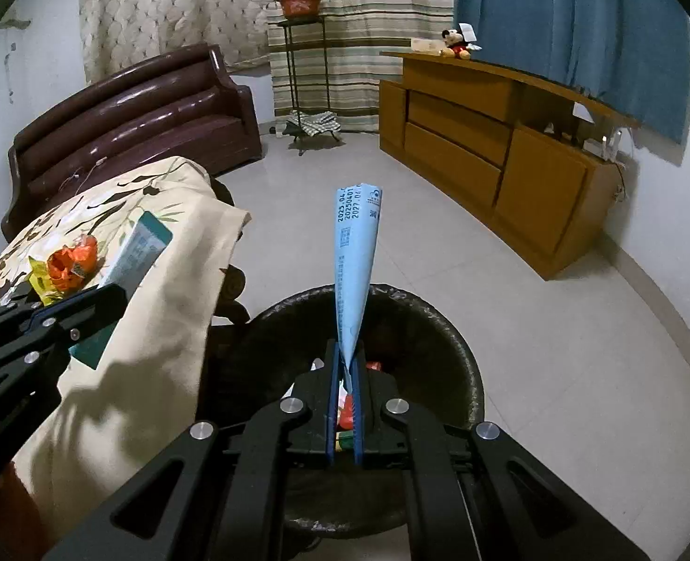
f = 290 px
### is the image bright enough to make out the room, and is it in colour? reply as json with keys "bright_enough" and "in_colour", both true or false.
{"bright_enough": true, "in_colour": true}

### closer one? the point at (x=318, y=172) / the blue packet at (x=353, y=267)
The blue packet at (x=353, y=267).

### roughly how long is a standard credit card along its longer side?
about 8.5 cm

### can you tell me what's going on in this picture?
a gripper is holding a wrapper over a black bin in a tiled room, with a cloth-covered surface, a sofa and a wooden cabinet around it.

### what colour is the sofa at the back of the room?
dark maroon

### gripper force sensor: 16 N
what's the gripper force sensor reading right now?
16 N

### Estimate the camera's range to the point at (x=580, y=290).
87.2 centimetres.

